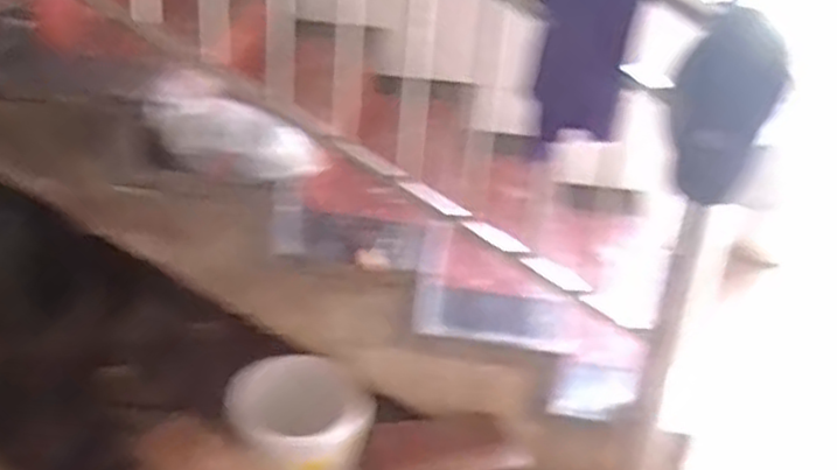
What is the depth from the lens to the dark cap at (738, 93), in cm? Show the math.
Edge pixels: (766, 17), (680, 191)
Real size across the view ≈ 30.6 cm
Size in the image = √((766 - 680)² + (191 - 17)²) = 194 px
Focal length ≈ 850 px
Depth = focal length × real size / size in the image = 850 × 30.6 / 194 = 134.1 cm
